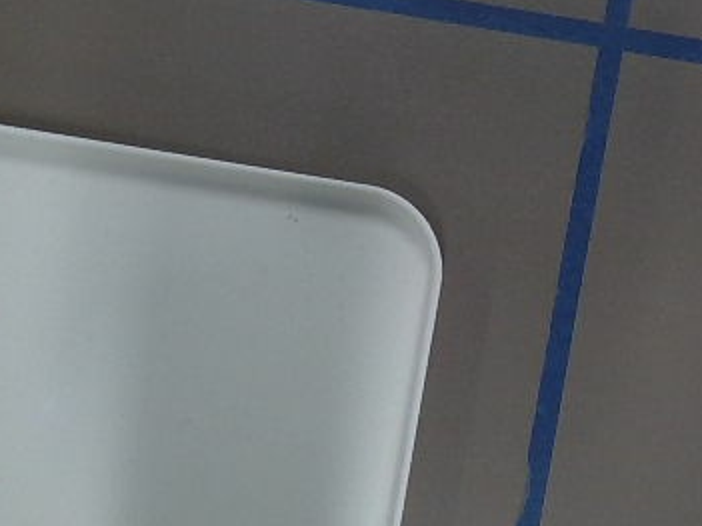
- Distance of pixel 525,255 from the lens, in cm? Round it.
= 38
- Less than 27 cm from the camera: is that where pixel 151,3 is? True or false?
= false
- If I'm looking through this camera, how far away is pixel 519,151, in cm? Round it.
= 39
